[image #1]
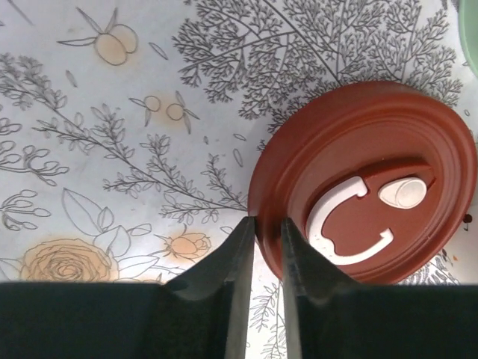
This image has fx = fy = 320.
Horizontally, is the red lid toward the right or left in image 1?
right
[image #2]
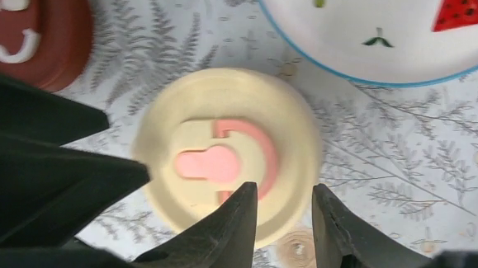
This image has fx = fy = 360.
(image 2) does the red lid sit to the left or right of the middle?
left
